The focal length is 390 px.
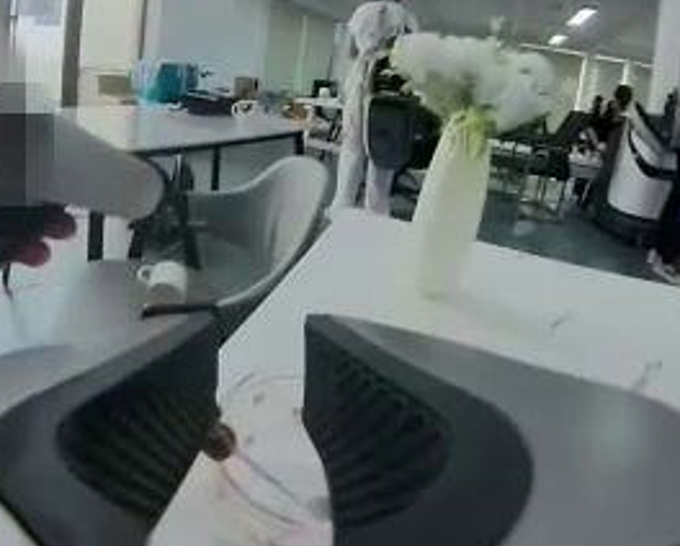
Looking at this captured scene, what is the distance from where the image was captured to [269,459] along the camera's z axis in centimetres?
25.6

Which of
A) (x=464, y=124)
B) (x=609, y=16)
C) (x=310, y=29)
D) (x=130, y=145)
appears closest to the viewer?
(x=464, y=124)

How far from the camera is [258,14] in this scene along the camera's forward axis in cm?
470.7

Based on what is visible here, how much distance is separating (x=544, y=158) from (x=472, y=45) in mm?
3328

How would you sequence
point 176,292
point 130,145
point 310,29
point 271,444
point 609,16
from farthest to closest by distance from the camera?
point 310,29
point 609,16
point 130,145
point 176,292
point 271,444

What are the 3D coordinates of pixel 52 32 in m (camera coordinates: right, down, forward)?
(-2.852, -2.225, 2.668)

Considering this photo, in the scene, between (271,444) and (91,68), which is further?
(91,68)

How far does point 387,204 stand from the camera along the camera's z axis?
267.6cm

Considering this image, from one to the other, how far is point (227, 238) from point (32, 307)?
1180 mm

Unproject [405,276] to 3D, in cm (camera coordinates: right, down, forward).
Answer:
(8.3, 0.6, 51.8)

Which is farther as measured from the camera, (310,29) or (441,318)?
(310,29)

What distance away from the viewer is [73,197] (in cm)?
11.4

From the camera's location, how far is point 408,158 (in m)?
2.292

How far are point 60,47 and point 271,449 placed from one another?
14.457 ft

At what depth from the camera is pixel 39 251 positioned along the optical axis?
0.470ft

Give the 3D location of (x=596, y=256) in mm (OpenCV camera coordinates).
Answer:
(1875, -15, 2783)

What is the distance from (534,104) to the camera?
1.057 feet

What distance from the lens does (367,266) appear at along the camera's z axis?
20.65 inches

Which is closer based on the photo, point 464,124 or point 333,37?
point 464,124

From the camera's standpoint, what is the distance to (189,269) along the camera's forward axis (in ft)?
3.301

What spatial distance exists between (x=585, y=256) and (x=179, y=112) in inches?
112.54

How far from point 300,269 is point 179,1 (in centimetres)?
470.1

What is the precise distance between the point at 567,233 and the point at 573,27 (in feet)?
10.427
